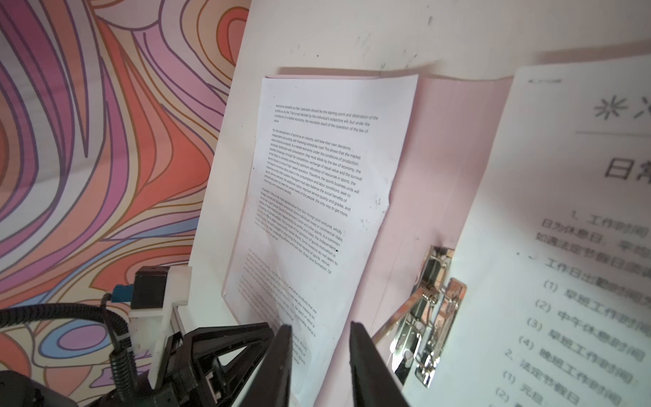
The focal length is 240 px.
Operator: depth from camera for the spot at (426, 172)
Robot: About 0.179 m.
Operator: What is the Euclidean distance between the spot at (426, 172) and the spot at (227, 308)?
Robot: About 0.341 m.
Operator: What's the z-distance of the spot at (158, 159) from the camera?
Robot: About 0.448 m.
Operator: Please report the distance between the lens and the spot at (374, 137).
Robot: About 0.212 m.
Operator: ok so the spot at (475, 126) and the spot at (343, 125), which one is further away from the camera in this shot
Robot: The spot at (343, 125).
Operator: How far is the spot at (227, 308) from me, looking through this camera?
Robot: About 0.366 m.
